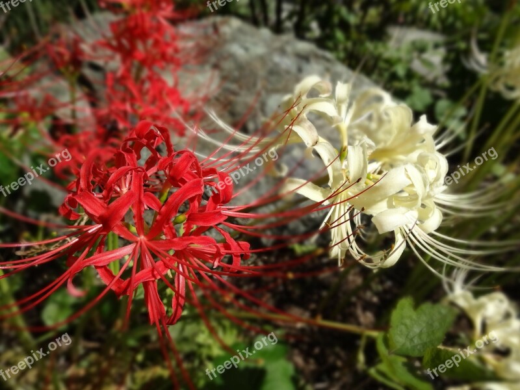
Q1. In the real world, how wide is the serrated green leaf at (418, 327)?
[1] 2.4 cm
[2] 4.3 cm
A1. 2

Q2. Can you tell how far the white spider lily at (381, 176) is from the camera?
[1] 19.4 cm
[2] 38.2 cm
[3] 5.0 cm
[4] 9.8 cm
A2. 2

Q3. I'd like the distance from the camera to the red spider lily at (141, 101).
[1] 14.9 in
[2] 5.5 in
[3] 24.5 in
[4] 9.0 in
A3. 3

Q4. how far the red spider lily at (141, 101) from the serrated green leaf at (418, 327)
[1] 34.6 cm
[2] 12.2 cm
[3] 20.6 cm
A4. 1

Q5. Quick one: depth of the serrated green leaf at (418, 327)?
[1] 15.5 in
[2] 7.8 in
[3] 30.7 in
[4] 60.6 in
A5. 1

